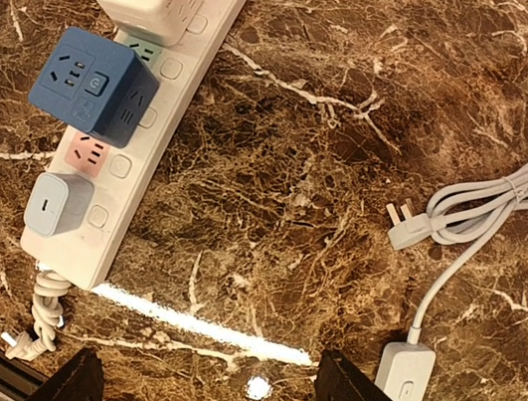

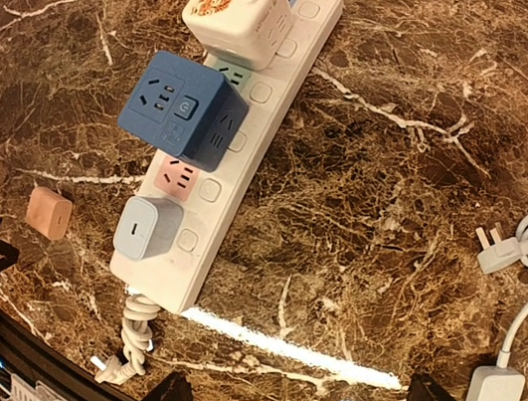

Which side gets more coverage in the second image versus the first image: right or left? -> Left.
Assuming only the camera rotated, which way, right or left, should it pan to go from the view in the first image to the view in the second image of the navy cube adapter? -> Left.
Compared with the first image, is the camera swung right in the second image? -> No.
